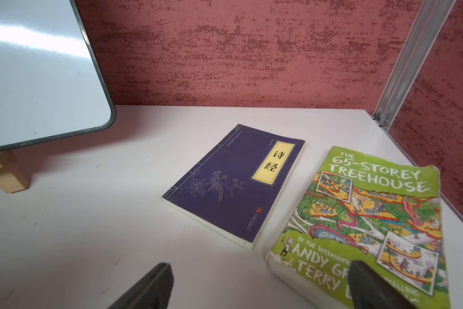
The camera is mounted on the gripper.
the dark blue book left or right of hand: Left.
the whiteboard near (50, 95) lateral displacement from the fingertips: 25.7 cm left.
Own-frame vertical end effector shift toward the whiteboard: Up.
